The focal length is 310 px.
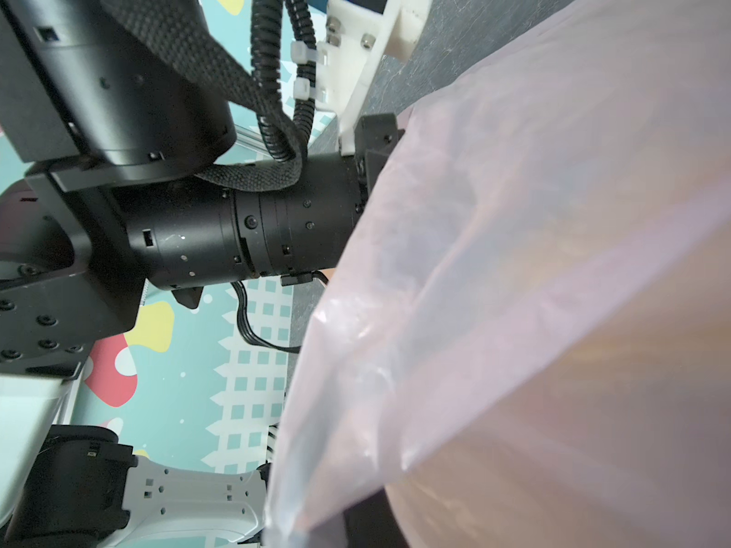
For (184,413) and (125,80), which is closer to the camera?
(125,80)

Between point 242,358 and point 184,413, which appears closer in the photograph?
point 184,413

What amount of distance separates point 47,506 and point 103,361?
46.1 centimetres

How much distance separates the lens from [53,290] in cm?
10.7

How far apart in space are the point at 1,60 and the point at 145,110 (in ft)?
0.121

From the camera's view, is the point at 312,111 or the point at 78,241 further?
the point at 312,111

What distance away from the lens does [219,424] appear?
0.707 m

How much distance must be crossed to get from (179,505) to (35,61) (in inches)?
14.74

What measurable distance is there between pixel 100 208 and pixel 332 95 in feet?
0.367

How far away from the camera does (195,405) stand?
2.245ft

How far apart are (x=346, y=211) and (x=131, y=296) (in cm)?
10.2

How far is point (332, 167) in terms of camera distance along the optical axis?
136 mm

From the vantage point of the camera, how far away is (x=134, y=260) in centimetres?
13.1

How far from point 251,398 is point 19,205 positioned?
2.393ft

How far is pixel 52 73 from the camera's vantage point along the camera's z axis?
0.275 feet

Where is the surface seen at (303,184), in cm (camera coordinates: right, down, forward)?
(-2.8, -3.7, 13.2)

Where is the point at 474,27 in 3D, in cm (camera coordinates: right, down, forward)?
(14.8, -31.7, 41.9)

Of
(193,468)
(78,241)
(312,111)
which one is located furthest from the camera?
(193,468)

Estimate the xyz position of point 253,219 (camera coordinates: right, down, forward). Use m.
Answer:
(-0.049, -0.023, 0.131)

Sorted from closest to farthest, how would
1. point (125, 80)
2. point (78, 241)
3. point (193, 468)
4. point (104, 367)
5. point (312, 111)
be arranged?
1. point (125, 80)
2. point (78, 241)
3. point (312, 111)
4. point (104, 367)
5. point (193, 468)

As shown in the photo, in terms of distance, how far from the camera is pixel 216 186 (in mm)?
129

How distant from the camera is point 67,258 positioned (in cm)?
11.6

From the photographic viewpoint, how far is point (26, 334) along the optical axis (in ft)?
0.380
